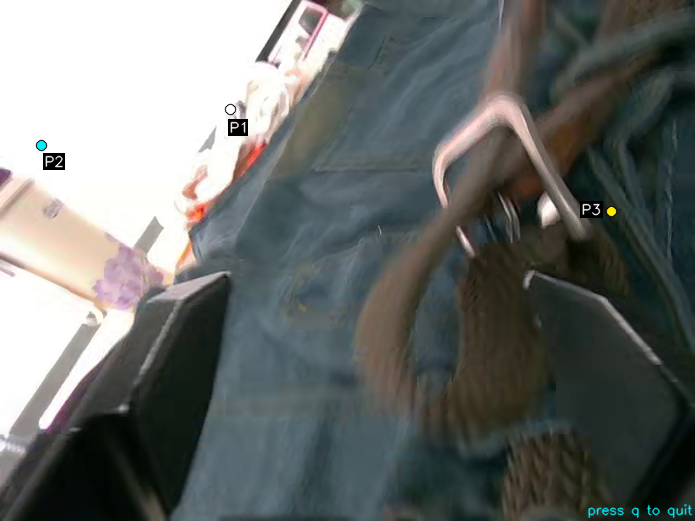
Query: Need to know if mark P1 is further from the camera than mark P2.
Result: No.
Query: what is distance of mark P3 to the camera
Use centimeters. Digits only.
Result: 11.1
